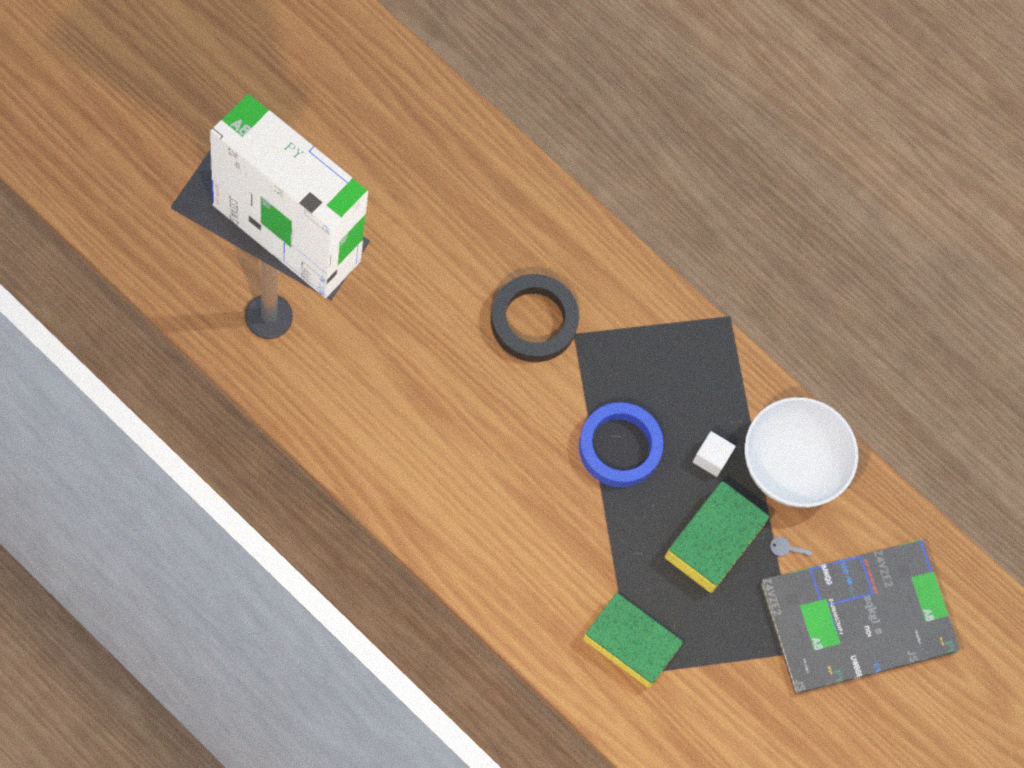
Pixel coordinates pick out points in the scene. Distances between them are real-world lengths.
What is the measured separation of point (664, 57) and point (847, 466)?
1320 mm

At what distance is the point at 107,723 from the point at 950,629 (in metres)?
1.369

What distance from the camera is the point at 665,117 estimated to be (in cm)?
428.8

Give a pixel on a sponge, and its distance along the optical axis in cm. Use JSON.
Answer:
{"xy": [716, 536], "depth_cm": 314.2}

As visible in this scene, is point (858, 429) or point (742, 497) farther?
point (858, 429)

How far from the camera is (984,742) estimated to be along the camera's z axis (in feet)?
10.268

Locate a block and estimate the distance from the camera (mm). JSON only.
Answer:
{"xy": [713, 454], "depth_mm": 3182}

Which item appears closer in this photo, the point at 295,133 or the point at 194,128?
the point at 295,133

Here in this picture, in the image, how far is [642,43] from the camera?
433.0 centimetres

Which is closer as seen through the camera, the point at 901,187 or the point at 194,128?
the point at 194,128

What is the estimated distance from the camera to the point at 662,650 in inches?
121.97

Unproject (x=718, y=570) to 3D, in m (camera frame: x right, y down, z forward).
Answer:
(0.254, 0.229, 3.128)

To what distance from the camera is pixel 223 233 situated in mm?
2928

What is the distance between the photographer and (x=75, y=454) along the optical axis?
9.557ft

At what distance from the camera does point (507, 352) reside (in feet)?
10.624

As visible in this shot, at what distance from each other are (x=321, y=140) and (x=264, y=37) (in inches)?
6.51

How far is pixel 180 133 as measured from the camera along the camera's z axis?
329.7cm

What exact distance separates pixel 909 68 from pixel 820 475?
135.2 centimetres

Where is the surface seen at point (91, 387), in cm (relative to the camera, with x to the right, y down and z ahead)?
(-43.4, 0.4, 262.5)
